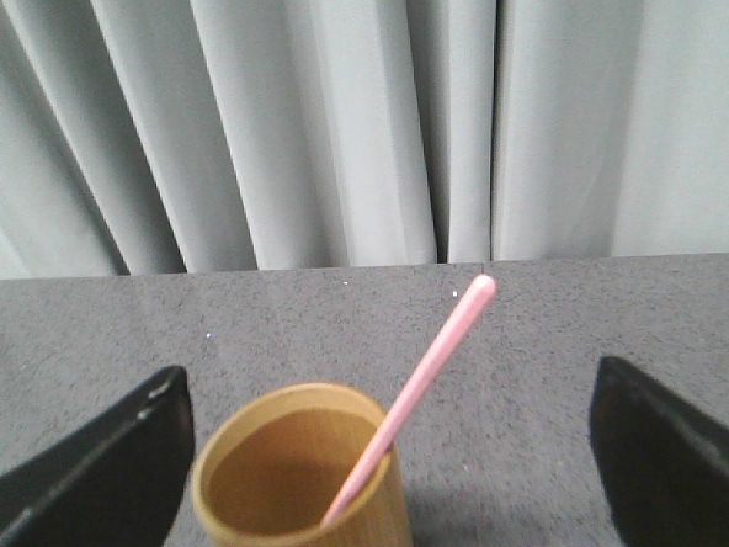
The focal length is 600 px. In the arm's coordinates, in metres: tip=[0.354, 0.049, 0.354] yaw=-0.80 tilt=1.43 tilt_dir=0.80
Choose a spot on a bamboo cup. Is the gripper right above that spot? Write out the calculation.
Bamboo cup: at (269, 473)
Going straight down, the gripper lands: below the image
Error right in the image ≈ -0.089 m
Error up in the image ≈ 0.112 m
Image right, in the arm's axes = (cos(yaw), sin(yaw)) = (cos(-0.80), sin(-0.80)) = (0.697, -0.717)
Image up, in the arm's axes = (-sin(yaw), cos(yaw)) = (0.717, 0.697)
Move = error right × image right + error up × image up = -0.089 × (0.697, -0.717) + 0.112 × (0.717, 0.697) = (0.018, 0.142) m
Goal = tip + move = (0.354, 0.049) + (0.018, 0.142) = (0.372, 0.191) m
Distance to move = √(0.018² + 0.142²) = 0.143 m
Lined up (within 0.02 m)? 0.143 ≥ 0.02, so no
